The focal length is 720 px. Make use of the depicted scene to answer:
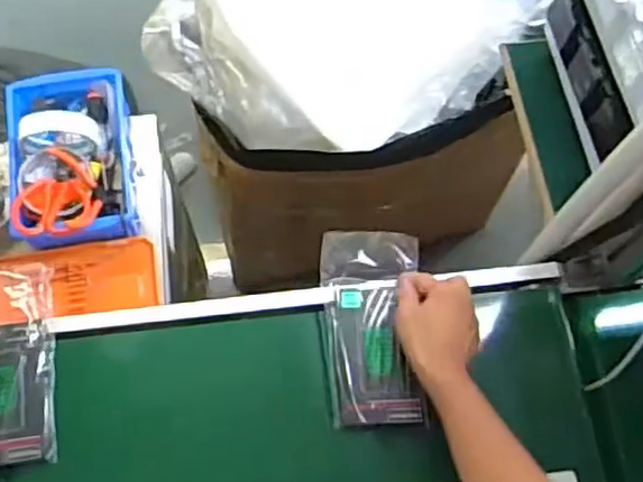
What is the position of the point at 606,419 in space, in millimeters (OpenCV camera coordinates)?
(298, 187, 769)

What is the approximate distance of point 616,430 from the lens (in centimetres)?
76.8

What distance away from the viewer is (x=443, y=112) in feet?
3.666

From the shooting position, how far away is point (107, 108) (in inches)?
32.18

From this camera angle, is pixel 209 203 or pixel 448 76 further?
pixel 209 203

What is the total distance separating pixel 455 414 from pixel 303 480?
6.23 inches

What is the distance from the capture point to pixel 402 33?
1139 millimetres

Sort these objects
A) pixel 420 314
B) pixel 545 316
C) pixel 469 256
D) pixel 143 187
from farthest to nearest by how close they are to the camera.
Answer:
pixel 469 256, pixel 143 187, pixel 545 316, pixel 420 314

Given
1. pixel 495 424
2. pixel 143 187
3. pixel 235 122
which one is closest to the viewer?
pixel 495 424

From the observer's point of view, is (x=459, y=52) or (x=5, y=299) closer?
(x=5, y=299)

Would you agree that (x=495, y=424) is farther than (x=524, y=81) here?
No

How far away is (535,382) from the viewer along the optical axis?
763 millimetres

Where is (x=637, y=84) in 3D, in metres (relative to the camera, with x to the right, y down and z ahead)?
(0.303, -0.150, 0.706)

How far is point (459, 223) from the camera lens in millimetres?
1537

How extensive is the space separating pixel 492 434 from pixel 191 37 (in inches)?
28.28

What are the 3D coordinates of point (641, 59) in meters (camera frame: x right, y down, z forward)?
(0.299, -0.170, 0.690)

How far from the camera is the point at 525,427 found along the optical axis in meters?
0.780

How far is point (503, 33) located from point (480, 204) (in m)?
0.468

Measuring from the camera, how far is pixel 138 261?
0.799m

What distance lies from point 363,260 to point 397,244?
38mm

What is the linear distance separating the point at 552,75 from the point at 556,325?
1.094 ft

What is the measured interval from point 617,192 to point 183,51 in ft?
2.038

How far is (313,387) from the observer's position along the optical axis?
694 mm
